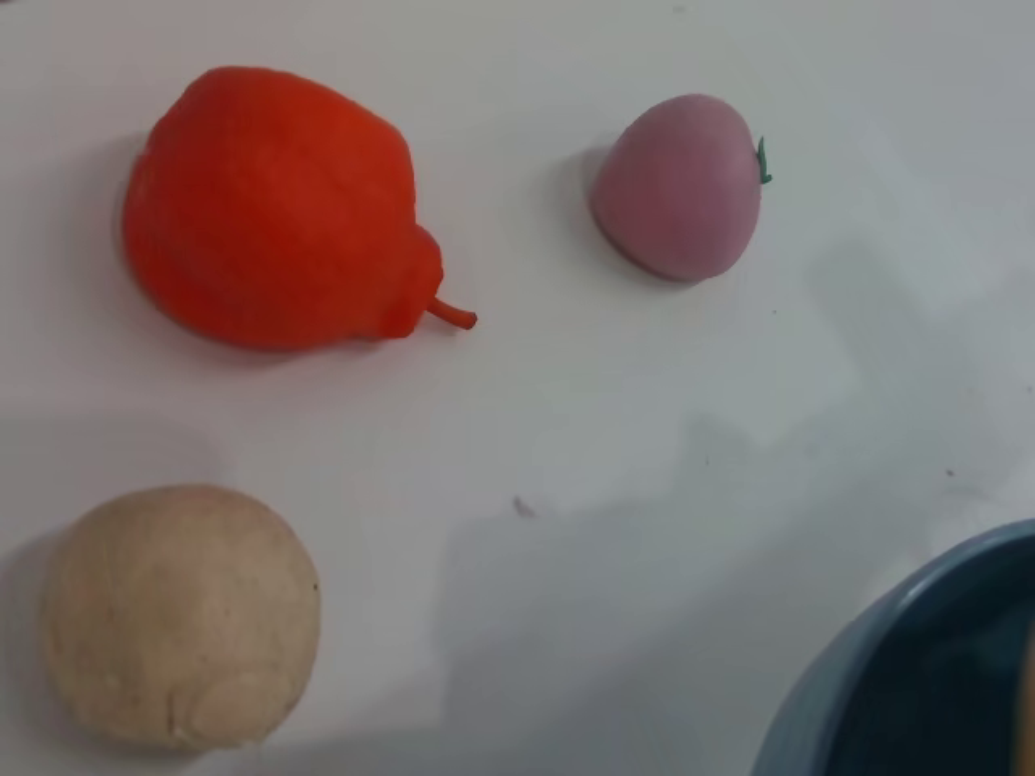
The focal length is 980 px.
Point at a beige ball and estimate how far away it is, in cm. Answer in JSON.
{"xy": [180, 615], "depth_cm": 20.2}
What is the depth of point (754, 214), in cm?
33.8
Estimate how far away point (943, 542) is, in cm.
35.4
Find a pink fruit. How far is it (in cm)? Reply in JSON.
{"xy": [680, 185], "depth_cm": 32.2}
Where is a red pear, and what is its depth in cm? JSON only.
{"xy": [277, 212], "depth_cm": 24.1}
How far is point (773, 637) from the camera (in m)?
0.307
